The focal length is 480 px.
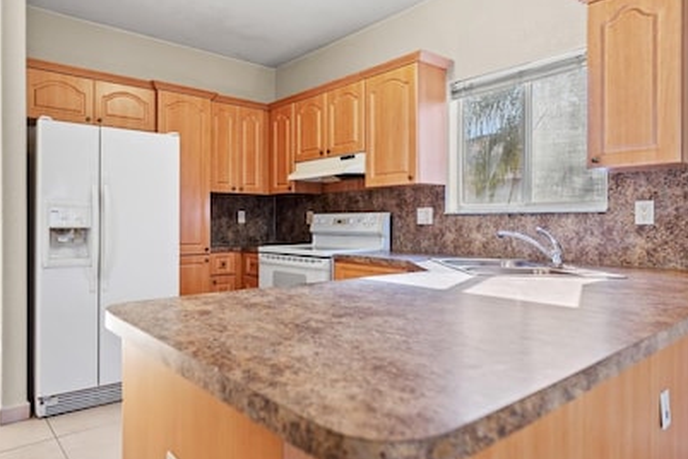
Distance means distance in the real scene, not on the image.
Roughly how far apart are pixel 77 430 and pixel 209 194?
6.77ft

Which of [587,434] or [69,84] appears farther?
[69,84]

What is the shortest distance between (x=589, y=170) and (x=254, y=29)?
2.56m

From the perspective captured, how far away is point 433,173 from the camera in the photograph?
330 cm

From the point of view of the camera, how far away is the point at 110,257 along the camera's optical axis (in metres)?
2.71

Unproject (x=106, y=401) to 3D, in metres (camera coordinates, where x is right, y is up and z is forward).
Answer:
(-1.45, -1.05, 2.72)

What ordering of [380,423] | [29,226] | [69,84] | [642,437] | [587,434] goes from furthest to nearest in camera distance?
[69,84], [29,226], [642,437], [587,434], [380,423]

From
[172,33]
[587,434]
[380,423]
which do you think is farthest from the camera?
[172,33]

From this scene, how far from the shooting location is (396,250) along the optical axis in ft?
12.1

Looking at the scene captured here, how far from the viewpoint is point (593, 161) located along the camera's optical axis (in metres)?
2.42

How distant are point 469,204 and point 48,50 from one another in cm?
317

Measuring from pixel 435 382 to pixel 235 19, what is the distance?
3543 millimetres

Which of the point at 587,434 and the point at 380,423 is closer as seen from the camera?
the point at 380,423

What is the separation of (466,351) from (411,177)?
8.26 feet

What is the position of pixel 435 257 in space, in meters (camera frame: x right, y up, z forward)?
(0.53, -0.17, 3.08)

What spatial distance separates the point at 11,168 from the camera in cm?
233

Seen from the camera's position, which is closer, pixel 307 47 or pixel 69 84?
pixel 69 84

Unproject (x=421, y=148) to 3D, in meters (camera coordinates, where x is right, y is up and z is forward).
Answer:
(0.48, 0.53, 3.24)

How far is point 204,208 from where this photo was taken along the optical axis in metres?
3.74

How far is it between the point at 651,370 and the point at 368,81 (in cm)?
244

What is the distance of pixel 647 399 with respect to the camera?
5.59 feet

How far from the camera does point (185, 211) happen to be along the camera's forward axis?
3.62 metres

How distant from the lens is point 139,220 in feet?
9.38
